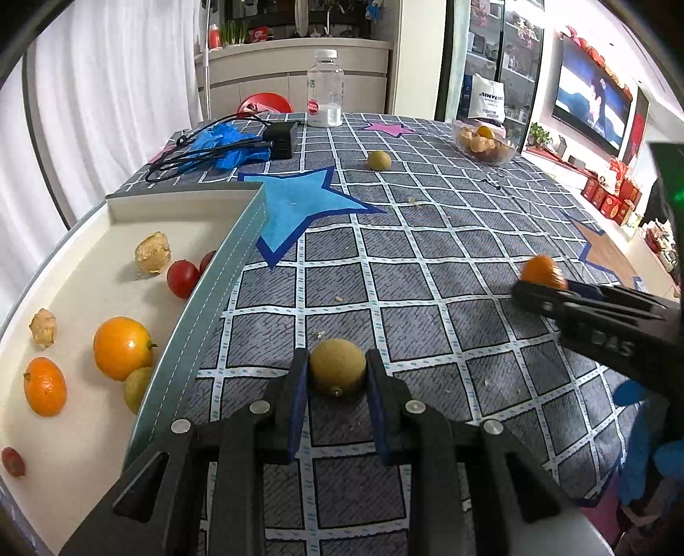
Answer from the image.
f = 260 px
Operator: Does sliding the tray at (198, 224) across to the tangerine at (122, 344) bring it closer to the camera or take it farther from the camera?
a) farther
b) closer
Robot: b
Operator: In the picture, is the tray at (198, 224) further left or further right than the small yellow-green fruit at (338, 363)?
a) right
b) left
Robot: b
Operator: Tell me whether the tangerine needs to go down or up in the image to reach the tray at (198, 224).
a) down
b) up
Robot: b
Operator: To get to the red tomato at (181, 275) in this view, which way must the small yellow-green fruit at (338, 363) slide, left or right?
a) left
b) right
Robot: a
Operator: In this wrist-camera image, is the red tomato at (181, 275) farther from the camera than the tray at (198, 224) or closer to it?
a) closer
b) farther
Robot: a
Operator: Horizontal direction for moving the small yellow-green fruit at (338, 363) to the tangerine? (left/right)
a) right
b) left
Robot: b
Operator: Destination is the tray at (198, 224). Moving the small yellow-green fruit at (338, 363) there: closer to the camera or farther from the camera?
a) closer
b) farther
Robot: b
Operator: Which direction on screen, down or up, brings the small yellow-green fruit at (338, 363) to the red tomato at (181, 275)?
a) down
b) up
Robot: b
